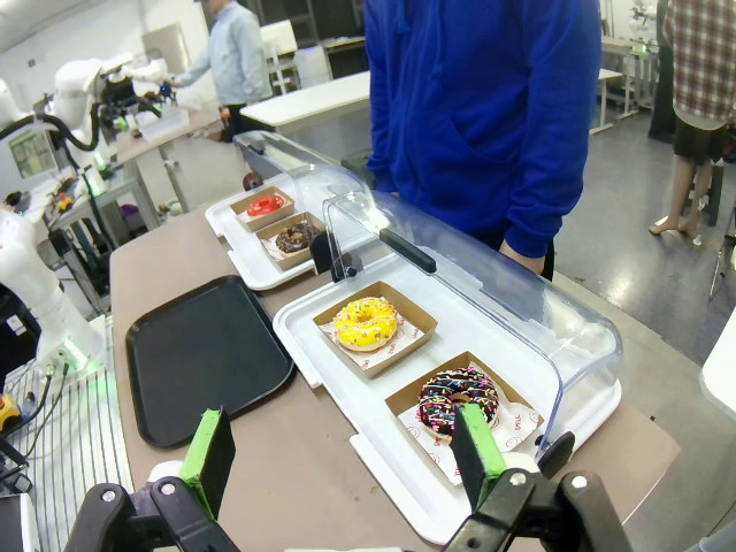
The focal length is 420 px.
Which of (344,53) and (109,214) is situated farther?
(344,53)

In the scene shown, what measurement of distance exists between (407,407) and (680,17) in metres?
1.981

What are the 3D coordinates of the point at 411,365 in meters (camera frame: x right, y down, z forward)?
(0.058, 0.108, 0.551)

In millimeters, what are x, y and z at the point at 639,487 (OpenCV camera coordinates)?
(304, 226, 355)

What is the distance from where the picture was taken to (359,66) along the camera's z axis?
14.188 ft

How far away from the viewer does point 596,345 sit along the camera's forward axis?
32.8 cm

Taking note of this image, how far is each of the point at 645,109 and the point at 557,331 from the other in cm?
516.6

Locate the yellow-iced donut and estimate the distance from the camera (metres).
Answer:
[366, 322], 0.592 metres

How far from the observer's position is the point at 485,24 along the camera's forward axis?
0.466m

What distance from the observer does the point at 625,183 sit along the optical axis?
259.9cm

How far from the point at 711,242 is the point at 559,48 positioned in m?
2.349

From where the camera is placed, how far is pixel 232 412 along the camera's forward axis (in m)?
0.533

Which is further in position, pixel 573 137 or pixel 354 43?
pixel 354 43

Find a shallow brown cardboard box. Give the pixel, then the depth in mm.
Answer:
(415, 335), 585 mm

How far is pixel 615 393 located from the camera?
1.417 ft

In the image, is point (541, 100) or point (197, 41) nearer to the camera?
point (541, 100)

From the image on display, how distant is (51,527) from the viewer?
1.636 feet

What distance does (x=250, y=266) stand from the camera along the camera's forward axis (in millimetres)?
814

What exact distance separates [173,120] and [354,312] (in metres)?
2.250
